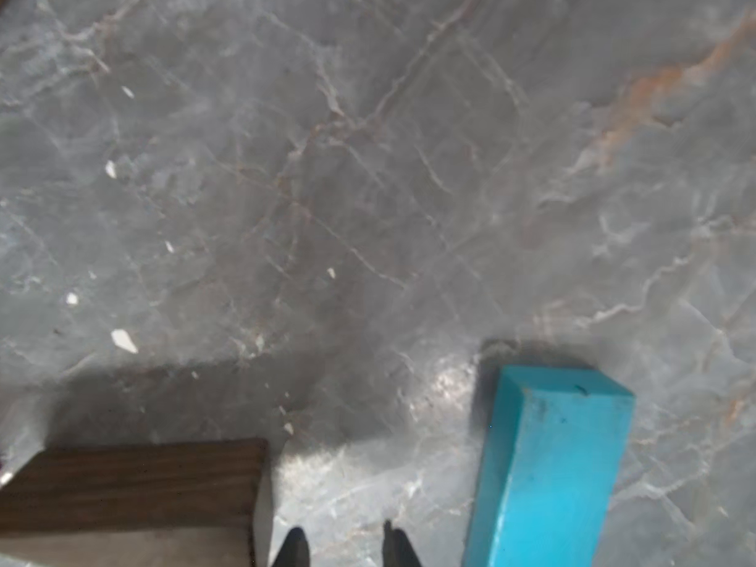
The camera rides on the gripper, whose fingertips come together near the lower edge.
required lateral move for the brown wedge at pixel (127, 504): left
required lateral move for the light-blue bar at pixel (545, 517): right
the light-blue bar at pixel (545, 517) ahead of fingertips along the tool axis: 1.2 centimeters
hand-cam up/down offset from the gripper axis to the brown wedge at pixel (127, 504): 1.3 centimeters up
